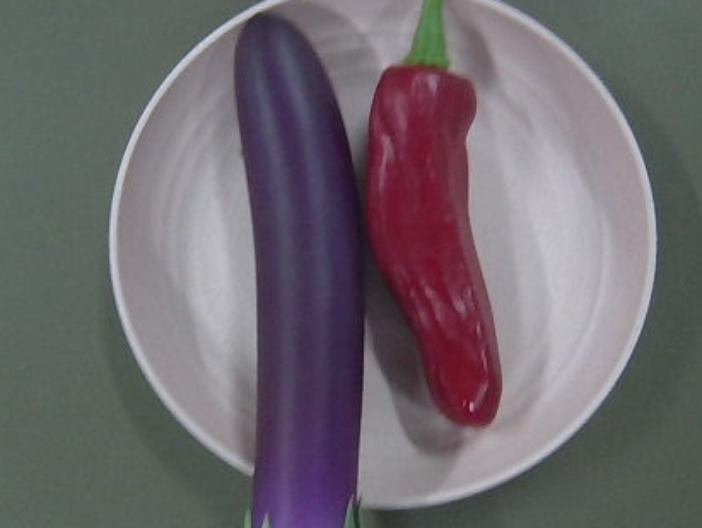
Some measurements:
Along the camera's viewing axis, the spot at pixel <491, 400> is 0.290 meters out.
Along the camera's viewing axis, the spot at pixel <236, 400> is 0.309 meters out.
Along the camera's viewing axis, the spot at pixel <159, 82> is 0.329 meters out.
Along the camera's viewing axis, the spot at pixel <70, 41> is 0.333 meters out.
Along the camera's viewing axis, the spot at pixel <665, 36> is 0.319 meters out.
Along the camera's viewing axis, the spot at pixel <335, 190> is 0.286 meters out.
